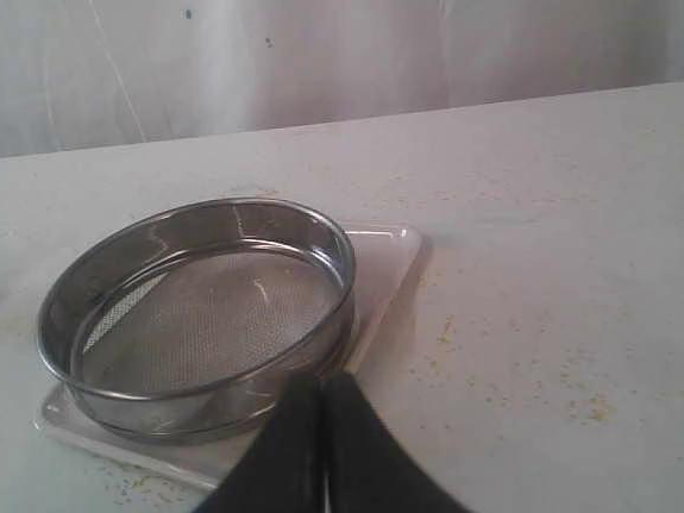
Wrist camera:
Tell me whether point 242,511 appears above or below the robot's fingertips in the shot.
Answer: Below.
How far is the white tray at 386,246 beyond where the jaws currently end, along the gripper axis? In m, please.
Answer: 0.340
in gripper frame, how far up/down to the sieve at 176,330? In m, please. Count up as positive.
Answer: -0.121
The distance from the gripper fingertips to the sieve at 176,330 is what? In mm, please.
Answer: 320
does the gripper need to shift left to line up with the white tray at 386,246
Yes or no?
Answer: No.
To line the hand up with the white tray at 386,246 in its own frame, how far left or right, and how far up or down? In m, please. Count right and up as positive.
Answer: 0.062, -0.079
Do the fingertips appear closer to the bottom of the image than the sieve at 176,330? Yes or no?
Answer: Yes.
